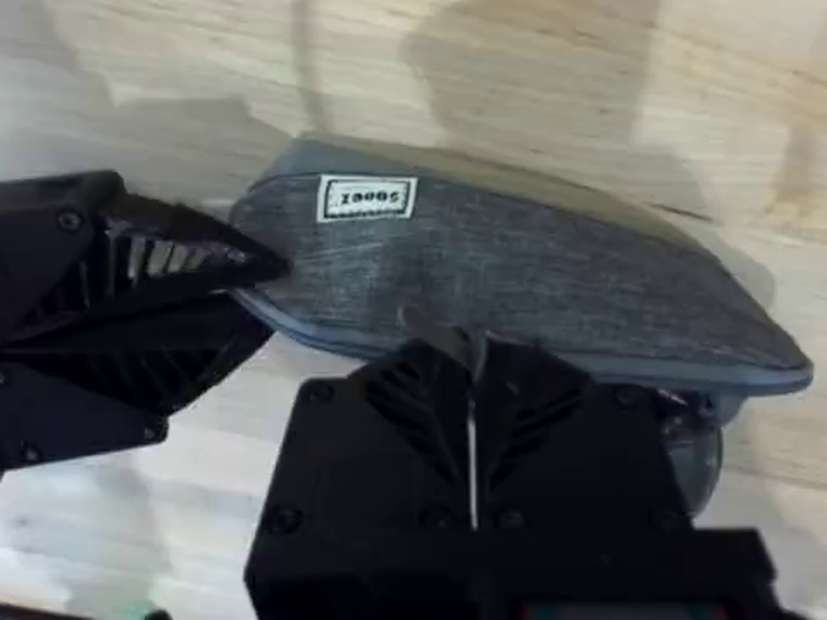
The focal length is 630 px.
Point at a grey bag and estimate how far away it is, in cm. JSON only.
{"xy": [398, 238], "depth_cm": 23.4}
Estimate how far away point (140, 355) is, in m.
0.204
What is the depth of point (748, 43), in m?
0.242
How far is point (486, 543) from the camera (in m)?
0.098
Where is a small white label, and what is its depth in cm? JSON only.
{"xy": [355, 198], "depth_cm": 23.9}
